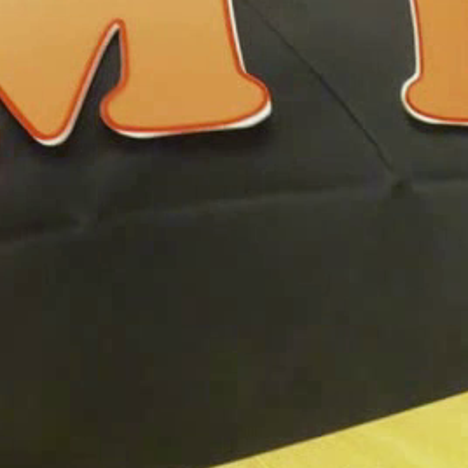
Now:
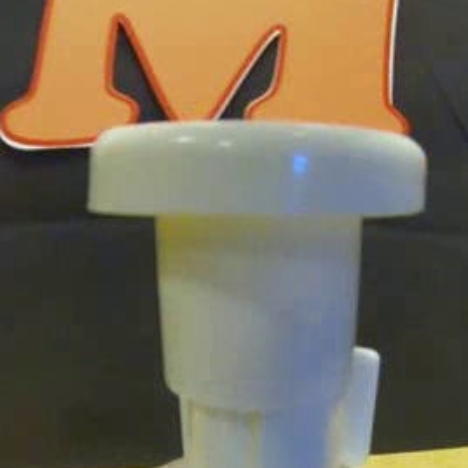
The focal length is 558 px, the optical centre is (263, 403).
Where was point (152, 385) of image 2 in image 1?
[77, 408]
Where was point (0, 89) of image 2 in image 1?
out of view
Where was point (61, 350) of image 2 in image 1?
out of view
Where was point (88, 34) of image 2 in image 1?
out of view
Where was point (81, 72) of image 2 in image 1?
out of view
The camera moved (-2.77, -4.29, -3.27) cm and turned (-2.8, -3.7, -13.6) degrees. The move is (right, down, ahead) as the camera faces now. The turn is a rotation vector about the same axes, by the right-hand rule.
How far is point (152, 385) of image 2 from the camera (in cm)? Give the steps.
Match in image 1: (77, 408)
Lens distortion: too large to triangulate
Depth ≈ 59.9 cm
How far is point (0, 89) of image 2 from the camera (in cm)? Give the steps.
Match in image 1: out of view, so can't triangulate
Depth ≈ 39.6 cm
